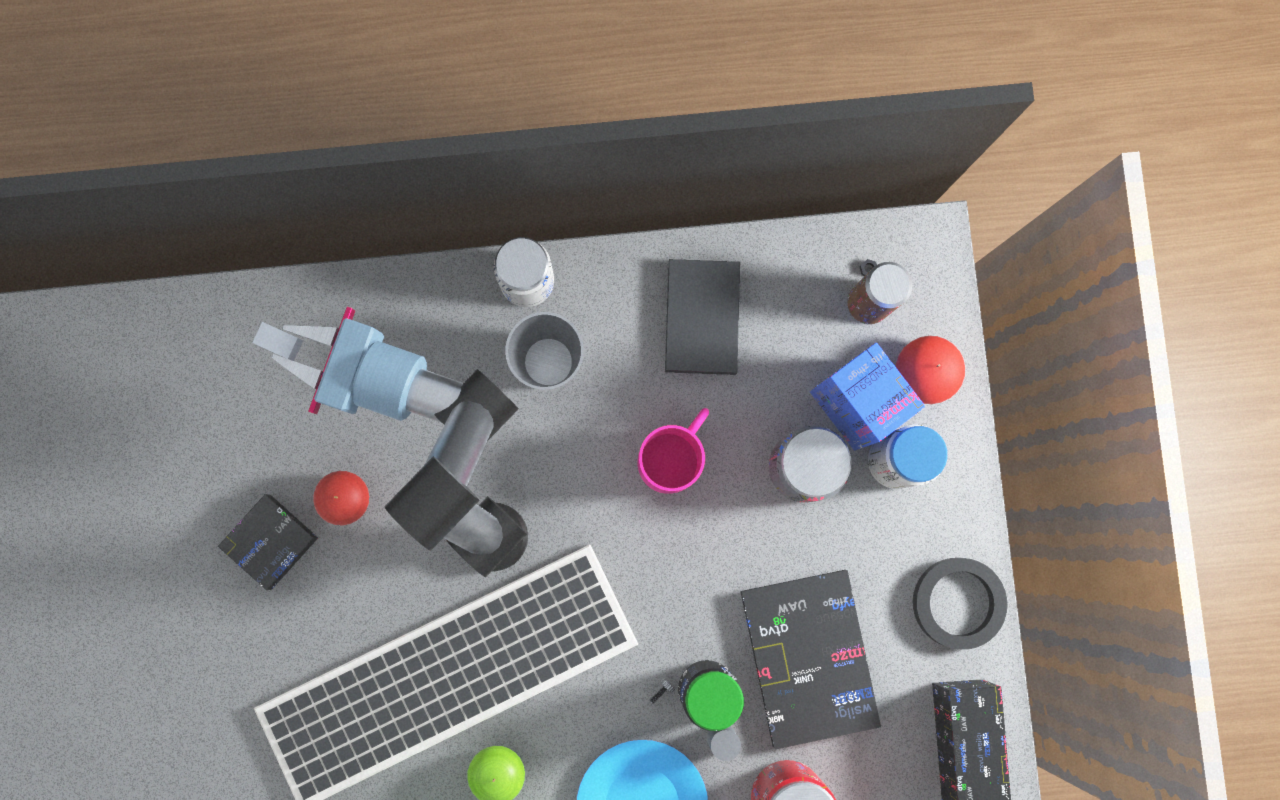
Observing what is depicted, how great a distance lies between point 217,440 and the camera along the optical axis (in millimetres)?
1752

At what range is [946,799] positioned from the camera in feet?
5.591

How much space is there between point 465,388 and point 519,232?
0.437m

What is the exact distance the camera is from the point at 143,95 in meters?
2.480

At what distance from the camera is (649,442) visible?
175.9cm

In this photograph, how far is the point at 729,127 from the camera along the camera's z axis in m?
1.525

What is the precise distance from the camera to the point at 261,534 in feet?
5.622

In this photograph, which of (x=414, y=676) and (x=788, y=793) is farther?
(x=414, y=676)

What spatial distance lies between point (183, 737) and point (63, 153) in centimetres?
118.3

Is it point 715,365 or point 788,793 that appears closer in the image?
point 788,793

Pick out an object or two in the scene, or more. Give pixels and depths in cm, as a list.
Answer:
- can [879, 293]: 165.0 cm
- block [277, 341]: 155.9 cm

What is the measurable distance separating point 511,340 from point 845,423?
1.301 ft

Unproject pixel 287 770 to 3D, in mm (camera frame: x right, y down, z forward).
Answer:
(-408, 429, 1705)

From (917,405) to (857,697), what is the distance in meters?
0.362

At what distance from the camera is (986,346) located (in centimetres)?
233.1

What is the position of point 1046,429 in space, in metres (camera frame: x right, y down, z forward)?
(0.570, 0.041, 2.063)

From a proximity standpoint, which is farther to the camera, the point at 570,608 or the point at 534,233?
the point at 534,233

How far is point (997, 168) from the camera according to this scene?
2.500 m
